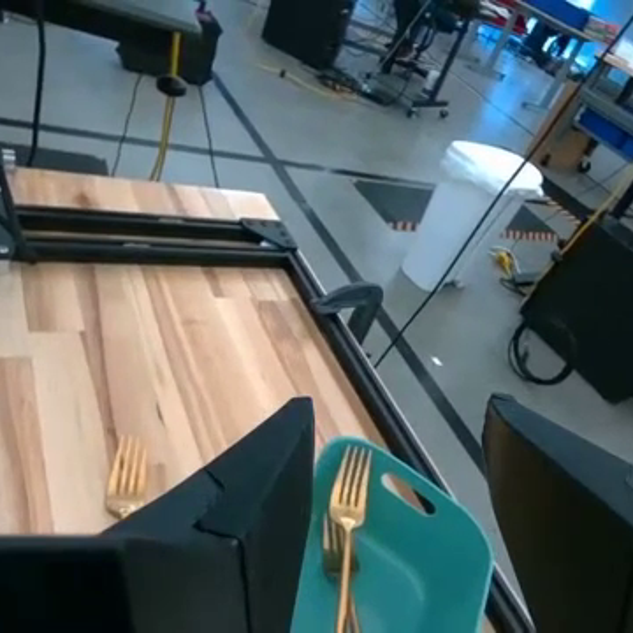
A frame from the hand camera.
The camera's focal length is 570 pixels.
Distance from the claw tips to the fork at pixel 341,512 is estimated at 33.1 cm.
